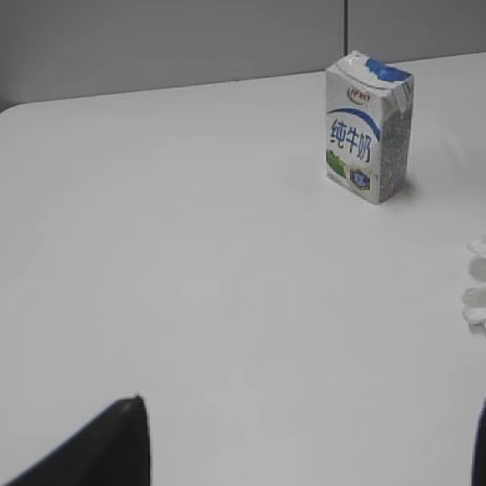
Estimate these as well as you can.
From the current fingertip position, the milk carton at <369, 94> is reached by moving 48 millimeters to the right, 38 millimeters up and 367 millimeters forward.
